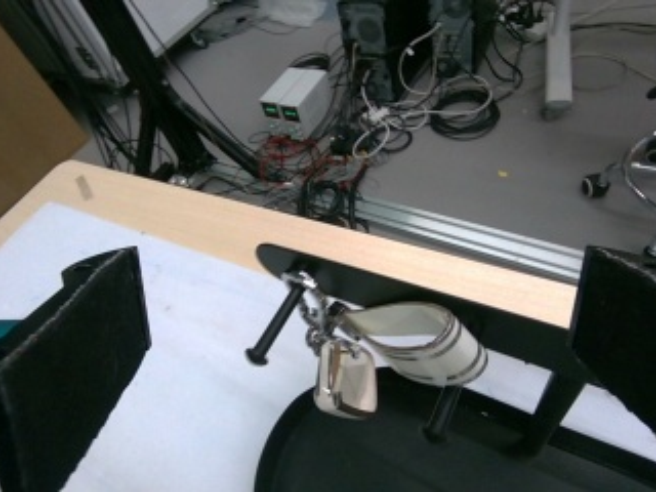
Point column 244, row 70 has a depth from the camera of 1.94 m.
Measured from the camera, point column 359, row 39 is 1.44 m away.
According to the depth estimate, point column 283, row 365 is 0.35 m from the camera.
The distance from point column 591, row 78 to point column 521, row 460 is 1.49 m.
